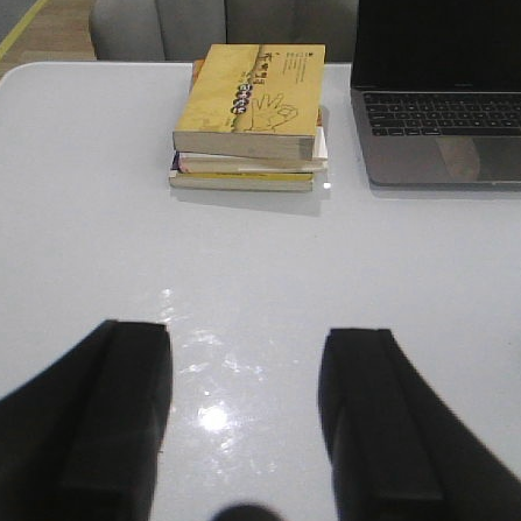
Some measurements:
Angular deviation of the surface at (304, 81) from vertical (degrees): 86
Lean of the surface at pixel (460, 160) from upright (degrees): 90
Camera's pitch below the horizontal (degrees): 45
